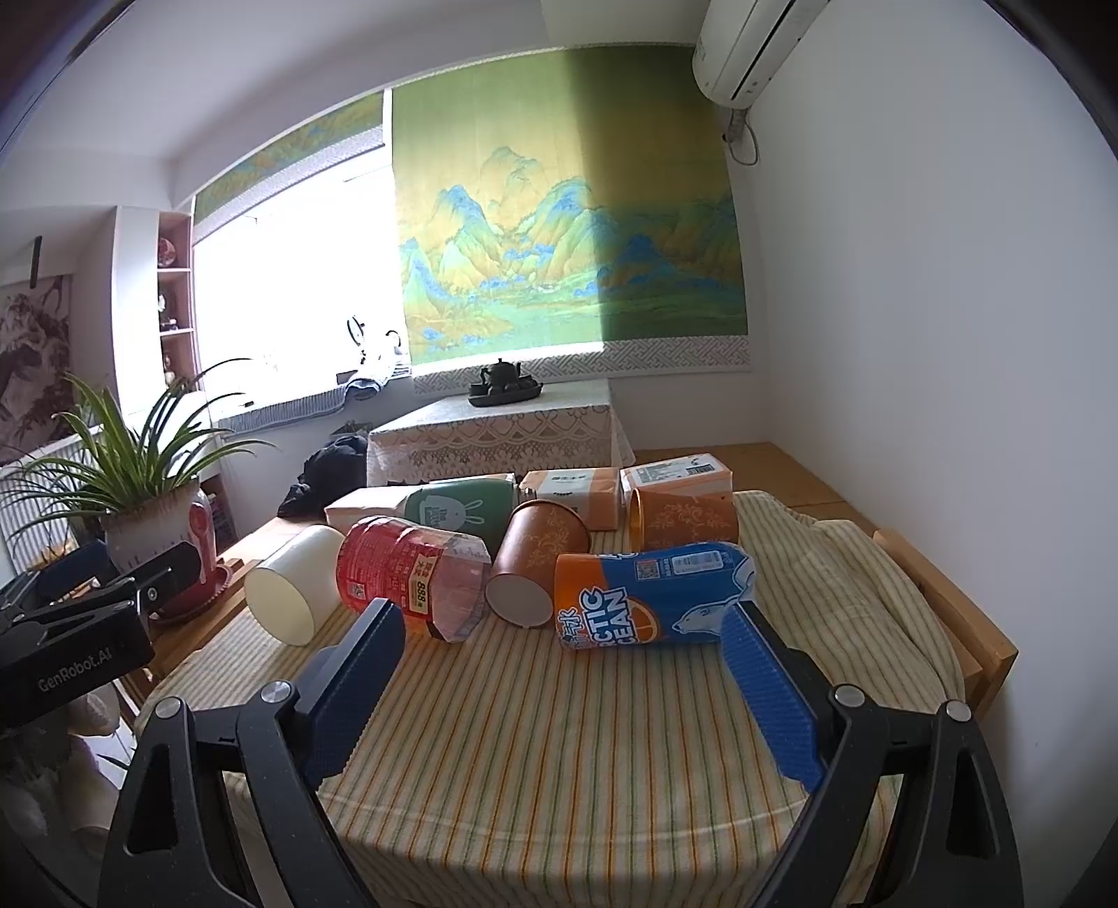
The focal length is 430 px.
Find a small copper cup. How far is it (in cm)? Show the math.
Pixel: (545, 531)
Endpoints: (516, 624), (560, 504)
Span in the image = √((560 − 516)² + (624 − 504)²) = 128 px
Real span ≈ 10.2 cm
Distance from the camera = focal length × real span ÷ span in the image = 430 × 10.2 ÷ 128 = 34.3 cm
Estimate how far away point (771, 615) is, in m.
0.281
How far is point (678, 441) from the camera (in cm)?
183.6
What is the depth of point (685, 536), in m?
0.335
